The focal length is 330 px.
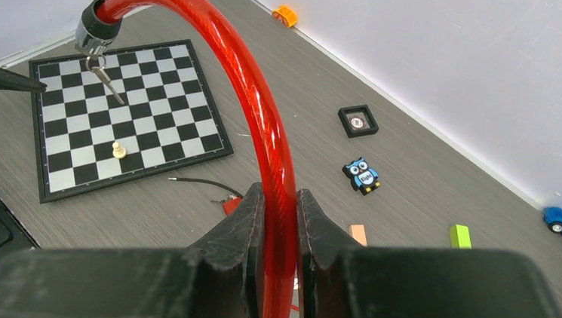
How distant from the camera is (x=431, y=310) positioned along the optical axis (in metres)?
0.030

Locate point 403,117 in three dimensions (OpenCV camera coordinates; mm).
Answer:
(290, -99, 758)

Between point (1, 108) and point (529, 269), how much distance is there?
2.593ft

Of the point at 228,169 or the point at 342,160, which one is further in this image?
the point at 342,160

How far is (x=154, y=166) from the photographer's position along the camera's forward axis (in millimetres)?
574

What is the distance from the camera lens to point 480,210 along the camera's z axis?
663mm

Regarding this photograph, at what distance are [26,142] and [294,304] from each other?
21.23 inches

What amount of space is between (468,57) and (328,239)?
682 millimetres

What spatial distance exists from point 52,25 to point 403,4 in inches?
30.42

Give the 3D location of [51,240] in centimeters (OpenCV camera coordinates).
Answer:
(-35.2, 12.6, 50.7)

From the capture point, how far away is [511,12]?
53.4 cm

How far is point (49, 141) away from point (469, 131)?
2.742 ft

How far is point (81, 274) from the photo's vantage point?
1.29 inches

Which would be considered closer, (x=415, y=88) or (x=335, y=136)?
(x=335, y=136)

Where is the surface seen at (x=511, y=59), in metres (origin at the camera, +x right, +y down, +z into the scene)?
(0.421, -0.181, 0.576)

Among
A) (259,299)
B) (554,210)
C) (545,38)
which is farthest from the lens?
(554,210)

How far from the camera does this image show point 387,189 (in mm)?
651

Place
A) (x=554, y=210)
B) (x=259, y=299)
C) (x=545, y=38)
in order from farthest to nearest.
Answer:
(x=554, y=210), (x=545, y=38), (x=259, y=299)

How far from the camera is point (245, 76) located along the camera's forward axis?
119 millimetres

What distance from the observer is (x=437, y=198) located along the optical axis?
66.1 cm

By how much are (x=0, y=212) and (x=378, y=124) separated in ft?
2.331

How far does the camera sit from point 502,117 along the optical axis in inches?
25.56
